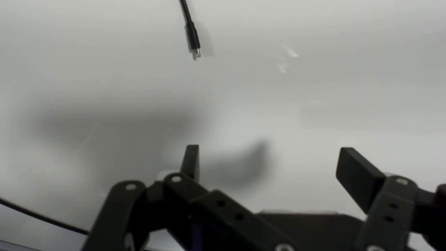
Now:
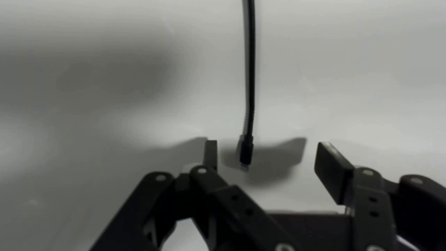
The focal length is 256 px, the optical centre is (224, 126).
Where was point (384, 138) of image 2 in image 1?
out of view
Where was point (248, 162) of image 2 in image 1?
[198, 46]
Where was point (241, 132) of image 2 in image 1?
[184, 21]
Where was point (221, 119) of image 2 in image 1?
[162, 14]
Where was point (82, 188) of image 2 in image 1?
[84, 112]
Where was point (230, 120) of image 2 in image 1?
[169, 12]
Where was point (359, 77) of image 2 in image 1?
out of view
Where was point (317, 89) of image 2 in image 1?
out of view
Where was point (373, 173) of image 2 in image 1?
on the gripper
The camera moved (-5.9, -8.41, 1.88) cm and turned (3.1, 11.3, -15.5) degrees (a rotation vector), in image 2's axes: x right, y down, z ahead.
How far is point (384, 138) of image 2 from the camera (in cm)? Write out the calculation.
In image 1: out of view, so can't triangulate
Depth ≈ 18.4 cm
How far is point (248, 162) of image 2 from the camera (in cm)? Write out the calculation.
In image 1: (198, 46)
Lens distortion: small
Corrected for the turn = (198, 46) rotated by (-3.1, -11.3, 15.5) degrees = (168, 48)
Disparity in y = 48 − 162 = -114 px
Pixels from centre = 48 − 126 = -78 px
Depth = (focal length × move down − pixels from centre × move ahead) ÷ disparity = (256 × (-8.41) − (-78) × 1.88) ÷ (-114) = (-2152.96 − (-146.64)) ÷ (-114) = -2006.32 ÷ (-114) = 17.6 cm
